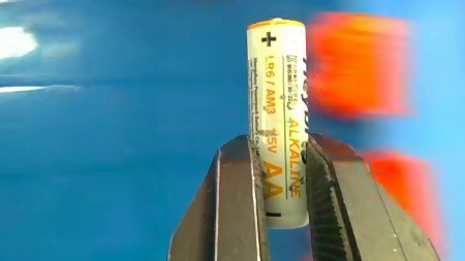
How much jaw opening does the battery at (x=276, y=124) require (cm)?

1.3 cm

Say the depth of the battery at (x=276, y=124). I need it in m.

0.090 m

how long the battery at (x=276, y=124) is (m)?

0.047 m

